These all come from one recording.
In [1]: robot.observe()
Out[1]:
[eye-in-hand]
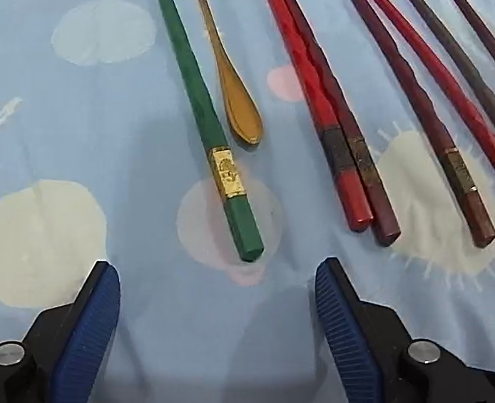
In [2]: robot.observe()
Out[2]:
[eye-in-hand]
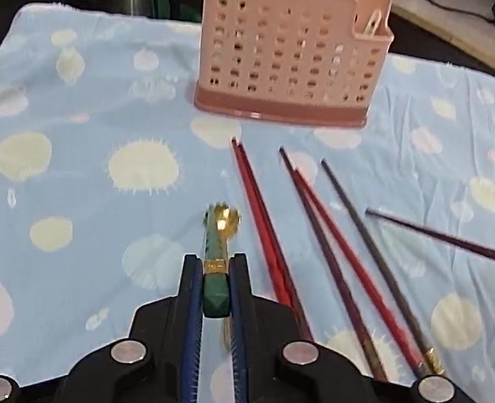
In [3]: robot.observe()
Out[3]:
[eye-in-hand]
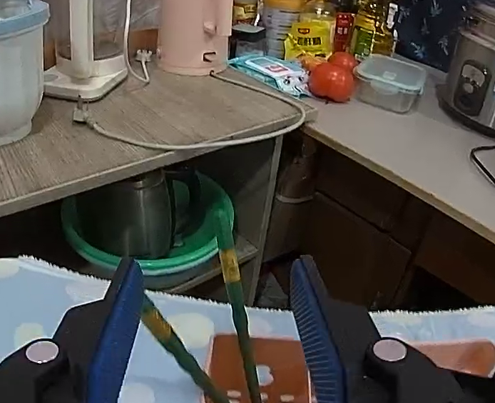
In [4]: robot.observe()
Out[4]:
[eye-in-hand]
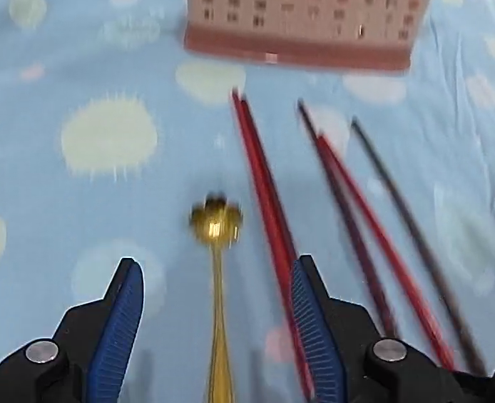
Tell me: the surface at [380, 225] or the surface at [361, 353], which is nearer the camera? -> In the comparison between the surface at [380, 225] and the surface at [361, 353], the closer to the camera is the surface at [361, 353].
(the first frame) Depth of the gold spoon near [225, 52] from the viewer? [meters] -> The gold spoon near [225, 52] is at a depth of 0.178m.
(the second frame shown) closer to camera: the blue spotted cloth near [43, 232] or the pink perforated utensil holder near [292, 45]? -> In the comparison between the blue spotted cloth near [43, 232] and the pink perforated utensil holder near [292, 45], the closer to the camera is the blue spotted cloth.
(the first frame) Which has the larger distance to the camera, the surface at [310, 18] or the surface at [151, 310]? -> Comparing the surface at [151, 310] and the surface at [310, 18], the more distant object is the surface at [310, 18].
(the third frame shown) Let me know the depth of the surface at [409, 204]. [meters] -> The distance between the camera and the surface at [409, 204] comes out to 0.785m.
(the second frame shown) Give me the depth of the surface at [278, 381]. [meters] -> Along the camera's viewing axis, the surface at [278, 381] is 0.076m out.
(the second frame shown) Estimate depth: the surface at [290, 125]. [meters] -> The surface at [290, 125] sits 0.435m from the camera.
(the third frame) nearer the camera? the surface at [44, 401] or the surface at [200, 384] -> From the camera's viewpoint, the closer of the surface at [44, 401] and the surface at [200, 384] is the surface at [44, 401].
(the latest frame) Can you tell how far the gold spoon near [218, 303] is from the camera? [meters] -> The z-distance from the camera to the gold spoon near [218, 303] is 0.211m.
